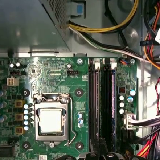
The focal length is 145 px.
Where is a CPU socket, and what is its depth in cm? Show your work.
Pixel: (51, 120)
Opposite edges: (51, 93), (51, 141)
Size in pixels = 141 − 93 = 48 px
Real size ≈ 6.6 cm
Depth = focal length × real size ÷ size in pixels = 145 × 6.6 ÷ 48 = 19.9 cm
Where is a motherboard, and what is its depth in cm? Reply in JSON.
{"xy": [54, 72], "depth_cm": 20.0}
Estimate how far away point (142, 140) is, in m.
0.15
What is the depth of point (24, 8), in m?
0.09
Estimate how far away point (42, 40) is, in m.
0.16
